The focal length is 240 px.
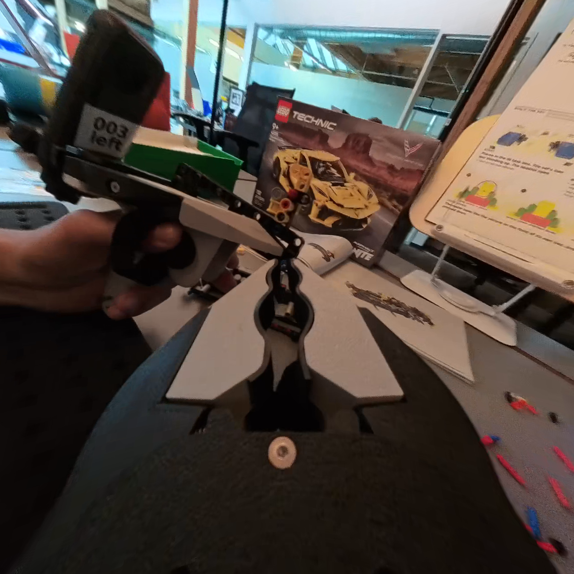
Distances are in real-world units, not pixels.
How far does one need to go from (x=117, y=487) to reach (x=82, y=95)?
21.6 cm

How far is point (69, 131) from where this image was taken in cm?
16.1

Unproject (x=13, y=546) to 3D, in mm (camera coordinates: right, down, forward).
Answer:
(-117, 111, 103)

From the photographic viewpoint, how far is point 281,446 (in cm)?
5.2

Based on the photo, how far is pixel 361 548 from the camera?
3.8cm

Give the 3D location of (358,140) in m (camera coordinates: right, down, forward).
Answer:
(0.145, -0.299, 0.492)

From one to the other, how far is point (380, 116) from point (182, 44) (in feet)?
11.797

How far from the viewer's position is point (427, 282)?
1.886ft

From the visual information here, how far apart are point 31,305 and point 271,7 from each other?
657.5 centimetres

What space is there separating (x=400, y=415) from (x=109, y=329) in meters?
0.227

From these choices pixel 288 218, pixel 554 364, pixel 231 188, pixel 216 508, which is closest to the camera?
pixel 216 508

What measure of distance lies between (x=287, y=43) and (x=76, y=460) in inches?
261.10

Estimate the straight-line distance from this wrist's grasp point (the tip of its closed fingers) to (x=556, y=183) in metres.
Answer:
0.507

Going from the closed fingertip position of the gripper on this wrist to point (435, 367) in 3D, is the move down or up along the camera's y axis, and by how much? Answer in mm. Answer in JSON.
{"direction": "down", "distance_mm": 122}

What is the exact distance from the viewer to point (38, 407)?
0.144 metres

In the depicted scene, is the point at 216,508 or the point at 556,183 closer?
the point at 216,508

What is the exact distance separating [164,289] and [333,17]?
5.551 m

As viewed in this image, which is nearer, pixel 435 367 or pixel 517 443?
pixel 517 443

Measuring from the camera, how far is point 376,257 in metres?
0.532

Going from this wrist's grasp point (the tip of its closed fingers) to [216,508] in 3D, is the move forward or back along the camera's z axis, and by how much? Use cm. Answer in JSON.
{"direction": "back", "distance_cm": 11.0}

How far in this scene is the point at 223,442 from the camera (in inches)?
2.02

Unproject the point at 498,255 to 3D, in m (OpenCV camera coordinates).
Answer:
(0.345, -0.052, 0.392)

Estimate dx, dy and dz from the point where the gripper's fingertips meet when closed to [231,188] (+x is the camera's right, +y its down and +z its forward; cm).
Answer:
(-15.1, -25.5, 50.8)

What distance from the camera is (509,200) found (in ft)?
1.341

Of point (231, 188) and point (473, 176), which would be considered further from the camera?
point (231, 188)

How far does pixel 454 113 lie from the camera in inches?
49.42

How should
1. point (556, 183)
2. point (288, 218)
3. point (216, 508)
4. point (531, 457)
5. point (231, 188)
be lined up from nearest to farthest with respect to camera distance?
1. point (216, 508)
2. point (288, 218)
3. point (531, 457)
4. point (556, 183)
5. point (231, 188)
